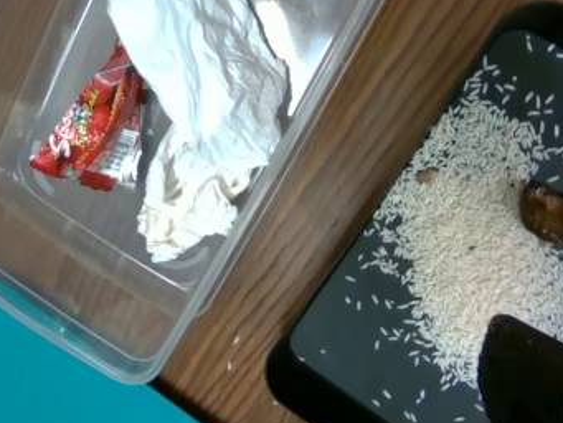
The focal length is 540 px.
In the wrist image, what vertical offset does the black tray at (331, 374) have from the end effector's pointing axis? (Unit: cm) Roughly is fine.

down 21 centimeters

Would a 44 centimeters advance of the TCP along its approach vector fall short of the black tray? Reply YES or NO.

NO

Is the black tray located on the left relative to the gripper in this image? Reply YES or NO.

NO

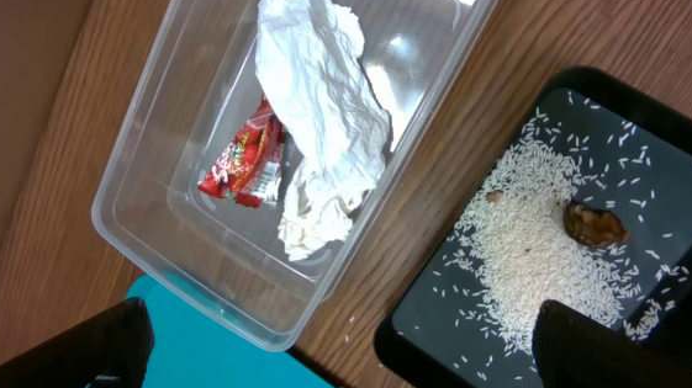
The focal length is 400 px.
Would a 34 centimeters advance of the TCP along its approach vector fall short of the black tray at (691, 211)? Reply YES or NO.

NO

Is the black tray located on the left relative to the gripper in this image? Reply YES or NO.

NO

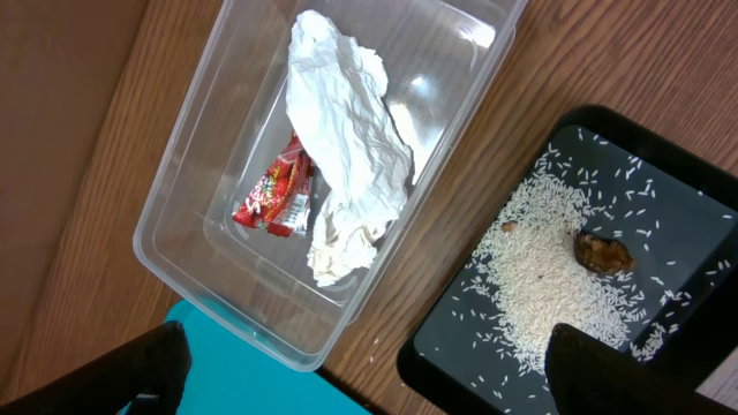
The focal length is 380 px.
Would a 10 centimeters advance of the TCP along its approach vector fall short of the black tray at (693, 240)? Reply YES or NO.

YES

Is the black tray located on the left relative to the gripper in this image? Reply YES or NO.

NO

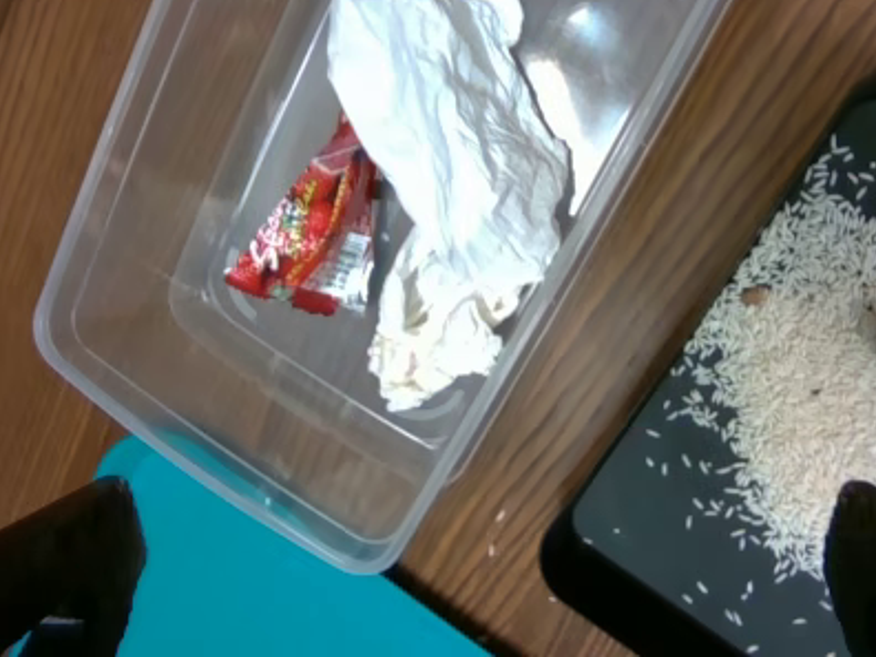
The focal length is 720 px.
Would a 7 centimeters advance of the TCP along its approach vector fall short of the black tray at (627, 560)? Reply YES or NO.

YES

Is the black tray located on the left relative to the gripper in this image? Reply YES or NO.

NO

